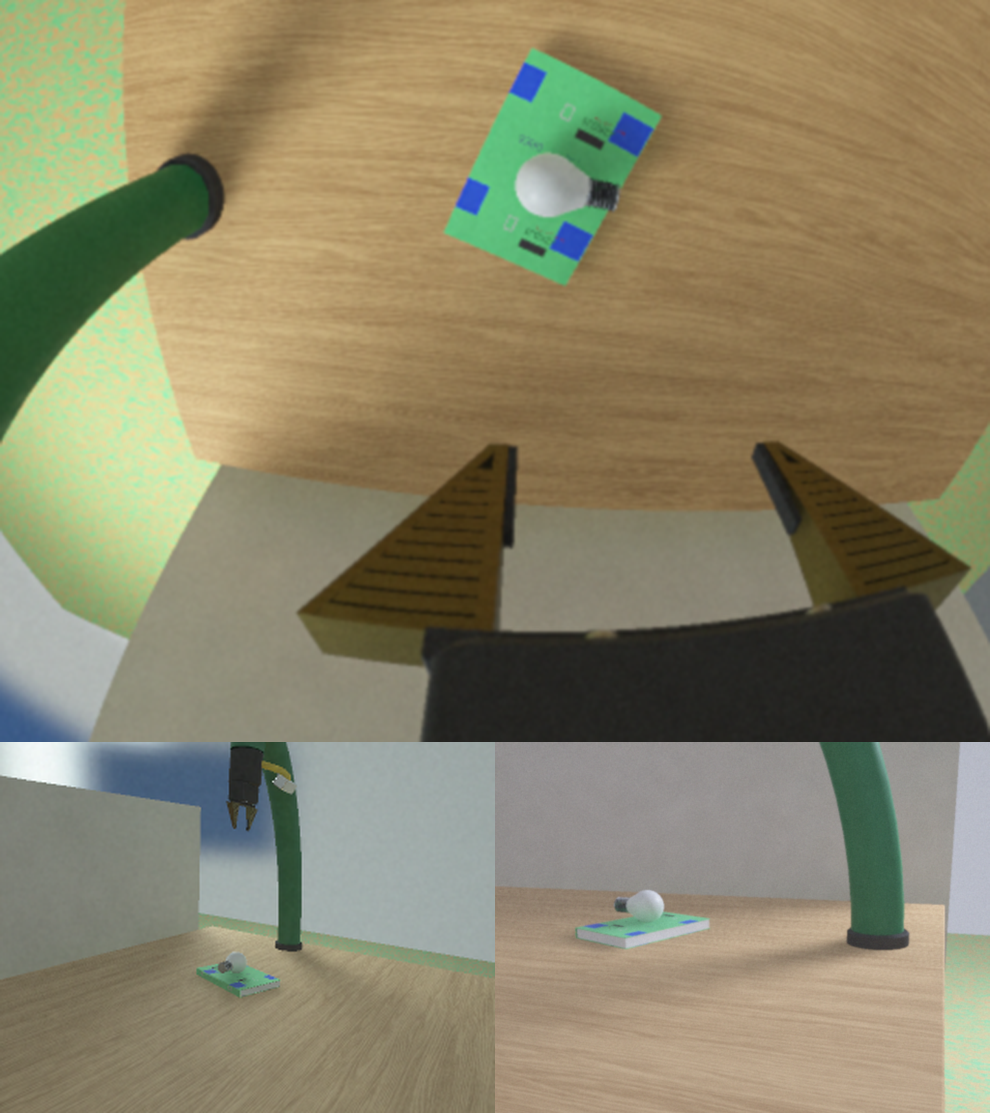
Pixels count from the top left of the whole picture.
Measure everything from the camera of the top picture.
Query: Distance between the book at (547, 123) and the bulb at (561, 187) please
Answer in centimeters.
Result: Around 6.9 centimetres.
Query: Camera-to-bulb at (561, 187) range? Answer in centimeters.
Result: Around 36.1 centimetres.
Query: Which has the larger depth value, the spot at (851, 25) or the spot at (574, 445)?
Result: The spot at (574, 445).
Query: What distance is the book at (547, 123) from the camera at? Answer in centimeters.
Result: Around 38.0 centimetres.
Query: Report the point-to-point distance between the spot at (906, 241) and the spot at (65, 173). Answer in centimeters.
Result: Around 228.3 centimetres.
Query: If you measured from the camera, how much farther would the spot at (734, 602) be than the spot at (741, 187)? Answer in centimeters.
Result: Around 19.6 centimetres.
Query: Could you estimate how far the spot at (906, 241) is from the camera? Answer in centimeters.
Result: Around 41.8 centimetres.
